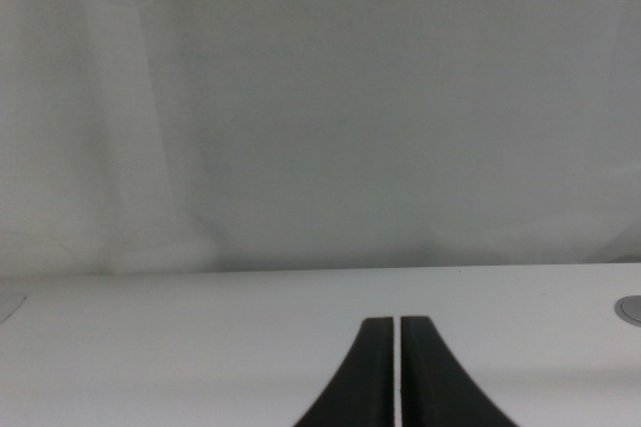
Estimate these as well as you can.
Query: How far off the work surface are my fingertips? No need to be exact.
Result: Around 219 mm
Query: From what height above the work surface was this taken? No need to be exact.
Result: Around 294 mm
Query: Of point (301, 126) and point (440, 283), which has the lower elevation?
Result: Point (440, 283)
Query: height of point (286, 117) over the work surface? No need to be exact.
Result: Around 182 mm
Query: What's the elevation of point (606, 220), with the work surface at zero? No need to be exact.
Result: Around 37 mm
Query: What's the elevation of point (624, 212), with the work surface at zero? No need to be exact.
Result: Around 46 mm
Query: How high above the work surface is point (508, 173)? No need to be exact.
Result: Around 104 mm
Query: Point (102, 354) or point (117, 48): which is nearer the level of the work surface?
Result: Point (102, 354)
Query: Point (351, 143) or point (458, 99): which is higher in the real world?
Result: Point (458, 99)
